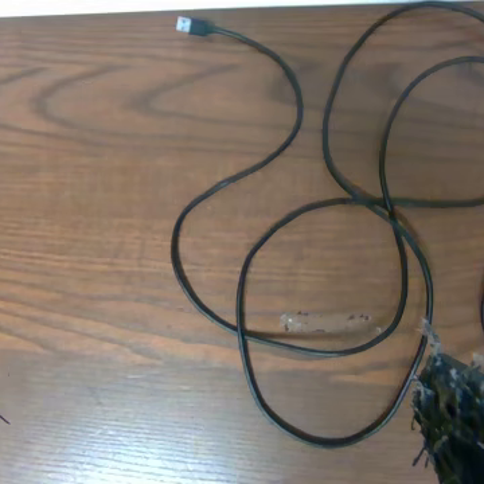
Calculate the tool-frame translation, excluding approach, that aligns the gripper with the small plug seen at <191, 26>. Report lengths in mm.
1 to the left and 85 up
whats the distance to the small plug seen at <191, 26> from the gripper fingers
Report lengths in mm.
409
